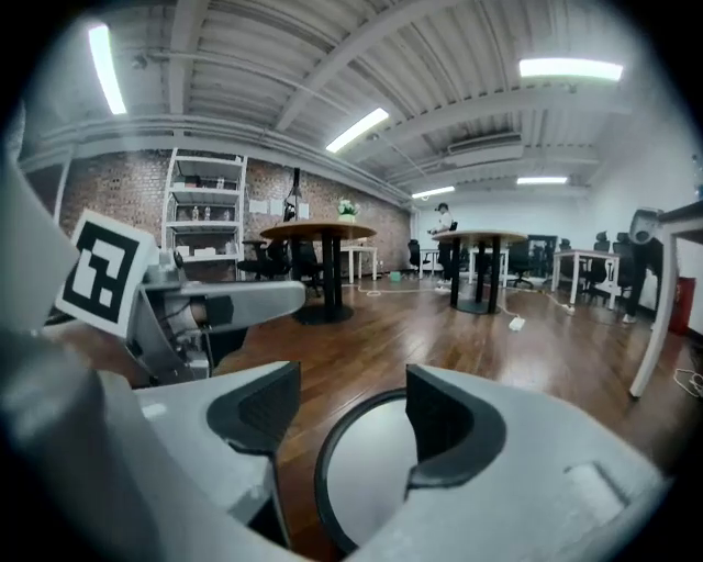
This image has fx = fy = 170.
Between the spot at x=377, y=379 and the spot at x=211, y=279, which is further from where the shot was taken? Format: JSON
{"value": "spot at x=211, y=279"}
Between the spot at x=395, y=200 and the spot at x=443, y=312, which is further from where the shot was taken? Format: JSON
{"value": "spot at x=395, y=200"}
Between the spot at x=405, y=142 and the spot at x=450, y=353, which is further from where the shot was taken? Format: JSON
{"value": "spot at x=405, y=142"}
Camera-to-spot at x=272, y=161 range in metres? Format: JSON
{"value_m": 2.4}
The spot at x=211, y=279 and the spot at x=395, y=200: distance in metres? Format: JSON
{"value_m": 5.3}
